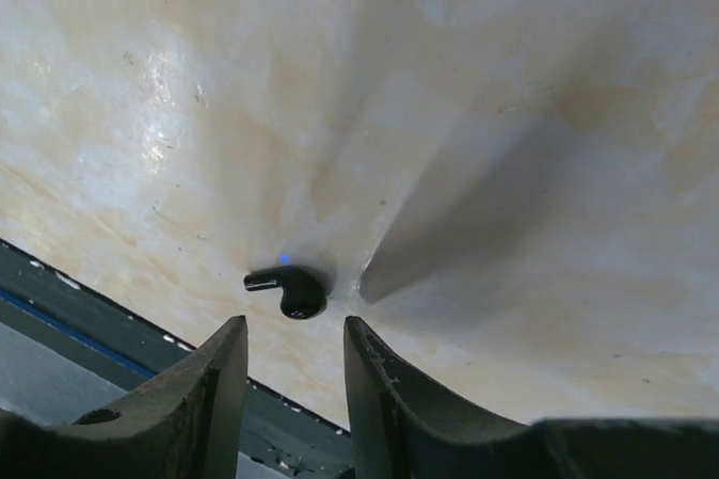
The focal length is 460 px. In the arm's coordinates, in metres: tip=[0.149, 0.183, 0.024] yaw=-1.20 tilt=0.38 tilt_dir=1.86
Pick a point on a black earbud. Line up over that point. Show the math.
Black earbud: at (303, 303)
Spot straight below the gripper: (297, 321)
Gap right in the image ≈ 0.001 m
Gap up in the image ≈ 0.006 m
Image right, in the arm's axes = (cos(yaw), sin(yaw)) = (cos(-1.20), sin(-1.20)) = (0.362, -0.932)
Image up, in the arm's axes = (-sin(yaw), cos(yaw)) = (0.932, 0.362)
Move = gap right × image right + gap up × image up = 0.001 × (0.362, -0.932) + 0.006 × (0.932, 0.362) = (0.006, 0.001) m
Goal = tip + move = (0.149, 0.183) + (0.006, 0.001) = (0.155, 0.184) m
Length of the move = √(0.006² + 0.001²) = 0.006 m
Already lined up (within 0.02 m)? 0.006 < 0.02, so yes
